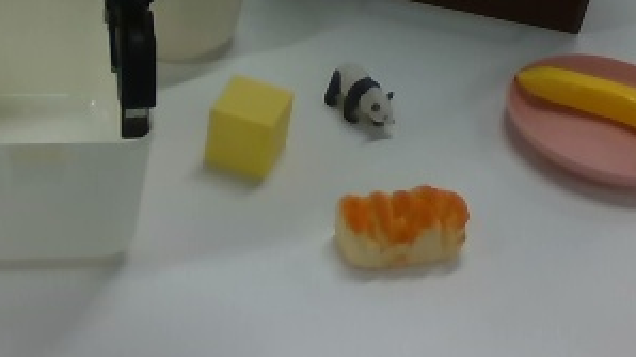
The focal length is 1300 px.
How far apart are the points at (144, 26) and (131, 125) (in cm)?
8.1
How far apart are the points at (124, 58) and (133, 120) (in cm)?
6.9
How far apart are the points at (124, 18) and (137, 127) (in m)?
0.090
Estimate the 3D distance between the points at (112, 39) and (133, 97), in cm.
5.0
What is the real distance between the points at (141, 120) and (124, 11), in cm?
9.0
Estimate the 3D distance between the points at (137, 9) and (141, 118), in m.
0.089
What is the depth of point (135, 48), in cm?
94.2
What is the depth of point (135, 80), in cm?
95.3
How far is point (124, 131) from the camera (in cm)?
100.6
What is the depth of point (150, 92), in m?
0.959
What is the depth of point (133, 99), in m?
0.963
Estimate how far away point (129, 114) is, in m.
0.989
